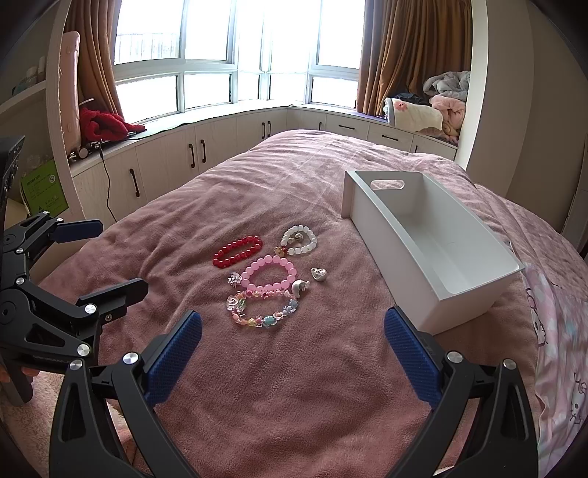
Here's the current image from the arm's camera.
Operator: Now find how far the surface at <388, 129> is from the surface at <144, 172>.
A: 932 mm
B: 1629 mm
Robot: B: 1629 mm
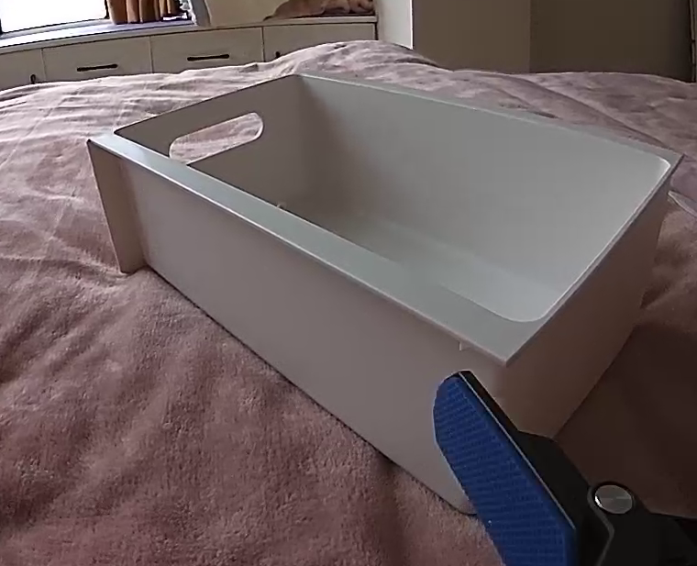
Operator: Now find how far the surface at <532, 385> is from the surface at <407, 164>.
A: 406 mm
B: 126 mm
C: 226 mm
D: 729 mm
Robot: C: 226 mm
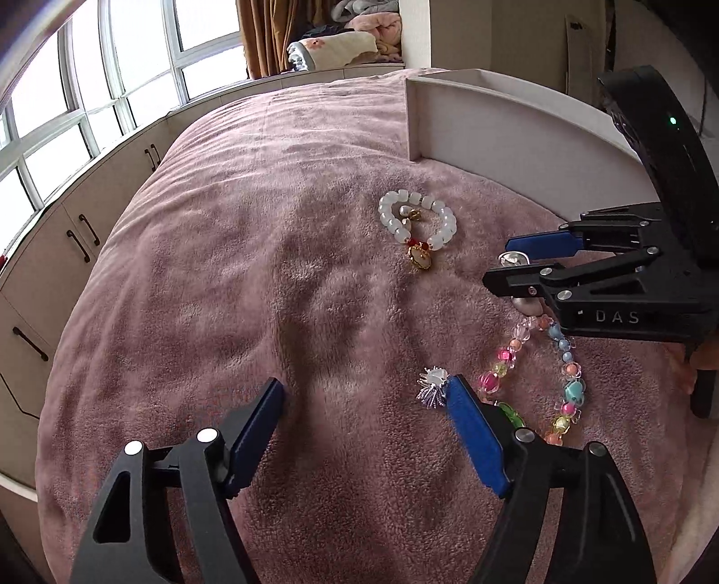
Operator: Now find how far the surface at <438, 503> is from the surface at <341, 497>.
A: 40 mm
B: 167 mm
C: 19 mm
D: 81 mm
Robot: A: 40 mm
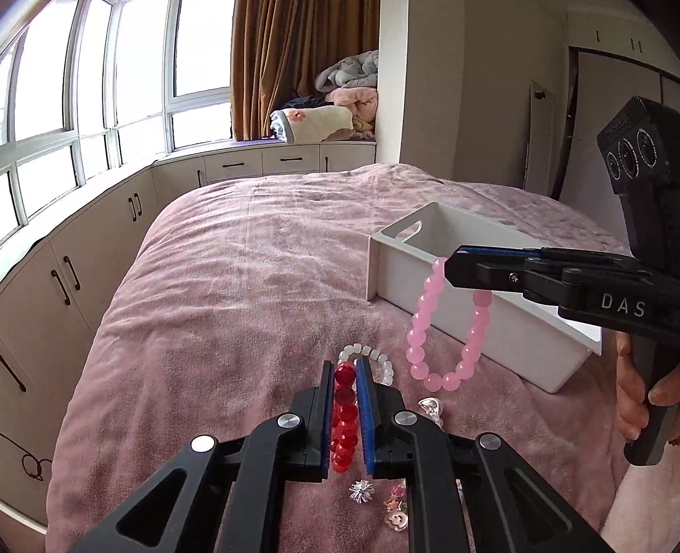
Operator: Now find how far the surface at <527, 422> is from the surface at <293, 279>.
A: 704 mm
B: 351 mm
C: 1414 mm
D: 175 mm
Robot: B: 351 mm
